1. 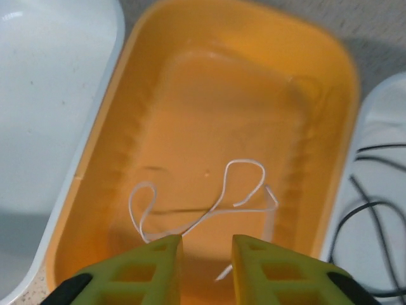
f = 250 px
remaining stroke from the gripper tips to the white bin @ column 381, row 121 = 14.7 cm
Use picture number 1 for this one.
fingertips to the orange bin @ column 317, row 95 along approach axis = 14.0 cm
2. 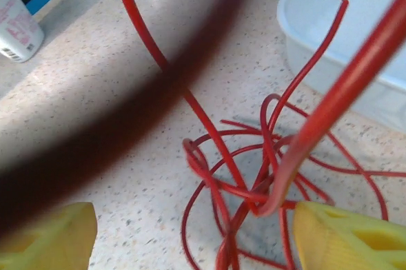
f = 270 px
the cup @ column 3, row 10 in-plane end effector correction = left 23.5 cm, up 4.3 cm
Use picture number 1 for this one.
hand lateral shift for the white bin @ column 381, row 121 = right 15.9 cm
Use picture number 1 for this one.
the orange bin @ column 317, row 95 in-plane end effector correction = right 9.3 cm, up 2.5 cm
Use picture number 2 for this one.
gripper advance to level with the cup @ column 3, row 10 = 28.6 cm
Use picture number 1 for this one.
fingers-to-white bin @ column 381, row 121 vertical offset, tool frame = up 0.1 cm
